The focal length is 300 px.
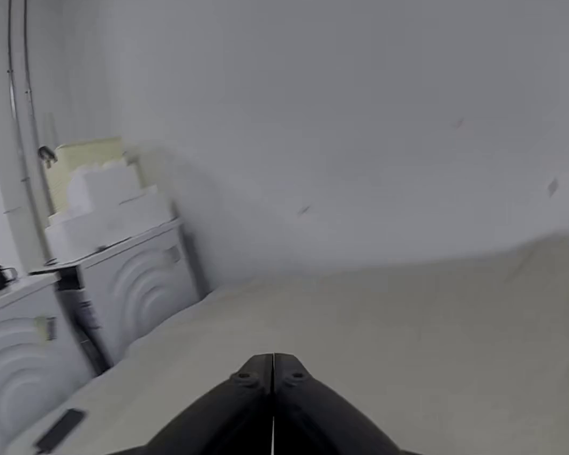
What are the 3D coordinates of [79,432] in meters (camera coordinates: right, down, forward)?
(-0.480, 0.492, 0.500)

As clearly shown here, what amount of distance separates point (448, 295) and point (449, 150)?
0.509 metres

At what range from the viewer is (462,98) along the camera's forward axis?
0.895 metres

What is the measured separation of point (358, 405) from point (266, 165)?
99.5cm

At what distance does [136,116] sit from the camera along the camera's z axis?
4.919ft

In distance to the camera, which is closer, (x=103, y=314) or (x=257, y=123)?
(x=103, y=314)

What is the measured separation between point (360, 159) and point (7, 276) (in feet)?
4.724

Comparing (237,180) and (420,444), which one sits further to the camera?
(237,180)

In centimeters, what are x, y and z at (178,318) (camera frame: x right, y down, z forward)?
(-41.3, 36.0, 110.6)

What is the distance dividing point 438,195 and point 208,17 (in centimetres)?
127.9

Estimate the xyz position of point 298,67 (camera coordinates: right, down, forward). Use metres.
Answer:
(0.060, -0.635, 1.100)

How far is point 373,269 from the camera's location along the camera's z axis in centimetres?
117.2

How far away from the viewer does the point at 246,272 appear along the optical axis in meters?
1.447

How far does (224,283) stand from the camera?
152.6 centimetres

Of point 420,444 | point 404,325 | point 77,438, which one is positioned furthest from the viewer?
point 404,325

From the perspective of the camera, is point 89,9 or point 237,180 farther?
point 89,9

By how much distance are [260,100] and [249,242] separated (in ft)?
2.093

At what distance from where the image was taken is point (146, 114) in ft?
4.812

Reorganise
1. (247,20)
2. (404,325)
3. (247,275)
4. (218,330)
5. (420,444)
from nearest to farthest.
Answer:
1. (420,444)
2. (404,325)
3. (218,330)
4. (247,20)
5. (247,275)

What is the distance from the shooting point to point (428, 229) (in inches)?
41.90

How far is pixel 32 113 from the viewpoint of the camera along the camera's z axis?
1417 millimetres

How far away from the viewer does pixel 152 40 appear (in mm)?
1334

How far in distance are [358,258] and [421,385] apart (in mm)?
722
